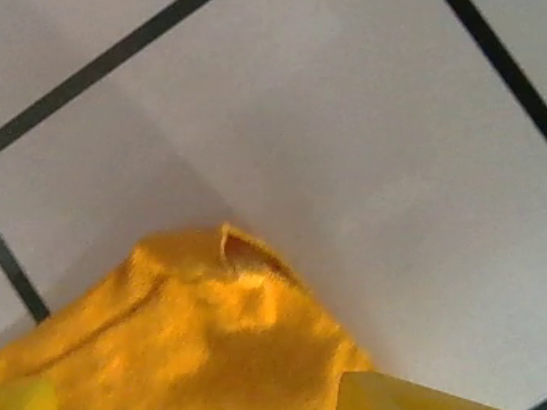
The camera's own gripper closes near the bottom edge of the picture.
The gap from the gripper tips to the cloth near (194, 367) is around 0.027 meters.
